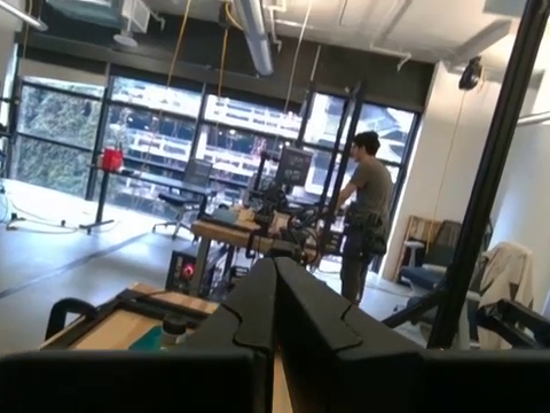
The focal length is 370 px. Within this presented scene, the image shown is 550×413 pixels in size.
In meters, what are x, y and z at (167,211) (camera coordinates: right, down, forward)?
(-1.383, 0.067, 4.694)

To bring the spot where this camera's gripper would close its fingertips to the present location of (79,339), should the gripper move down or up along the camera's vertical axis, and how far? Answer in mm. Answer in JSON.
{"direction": "down", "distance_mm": 238}

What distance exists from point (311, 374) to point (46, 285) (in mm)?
3190

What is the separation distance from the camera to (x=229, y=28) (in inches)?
176.97

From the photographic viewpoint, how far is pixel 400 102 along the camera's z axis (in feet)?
14.831

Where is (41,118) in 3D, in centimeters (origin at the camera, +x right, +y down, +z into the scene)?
(-304.7, -114.8, 459.9)

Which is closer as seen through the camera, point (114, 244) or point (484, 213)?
point (484, 213)

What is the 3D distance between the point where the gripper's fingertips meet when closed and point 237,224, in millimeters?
2130

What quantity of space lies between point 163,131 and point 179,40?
112.8cm

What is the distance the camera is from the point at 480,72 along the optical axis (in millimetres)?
4148

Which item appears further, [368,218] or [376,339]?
[368,218]

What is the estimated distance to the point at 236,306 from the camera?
0.073m

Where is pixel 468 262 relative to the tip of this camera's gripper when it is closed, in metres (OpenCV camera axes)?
(0.399, 0.096, 0.693)

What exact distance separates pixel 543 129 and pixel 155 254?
13.541ft

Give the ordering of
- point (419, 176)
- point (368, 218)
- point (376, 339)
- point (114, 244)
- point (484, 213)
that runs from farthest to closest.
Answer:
point (419, 176)
point (114, 244)
point (368, 218)
point (484, 213)
point (376, 339)

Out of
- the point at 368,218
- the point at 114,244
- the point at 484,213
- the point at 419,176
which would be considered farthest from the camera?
the point at 419,176

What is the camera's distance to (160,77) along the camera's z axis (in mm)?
4566

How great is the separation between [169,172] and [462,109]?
11.339ft

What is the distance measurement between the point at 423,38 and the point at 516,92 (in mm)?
3927

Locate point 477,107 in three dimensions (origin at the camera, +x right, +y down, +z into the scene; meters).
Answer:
(2.188, -1.076, 4.209)

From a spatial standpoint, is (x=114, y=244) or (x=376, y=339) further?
(x=114, y=244)

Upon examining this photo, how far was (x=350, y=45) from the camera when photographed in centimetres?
455.1

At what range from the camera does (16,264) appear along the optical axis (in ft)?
9.451

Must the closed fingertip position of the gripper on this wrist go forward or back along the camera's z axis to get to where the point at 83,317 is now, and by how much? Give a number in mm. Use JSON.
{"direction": "forward", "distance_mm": 638}

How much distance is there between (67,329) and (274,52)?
4.405 m

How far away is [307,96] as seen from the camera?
14.852ft

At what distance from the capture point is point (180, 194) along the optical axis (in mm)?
4484
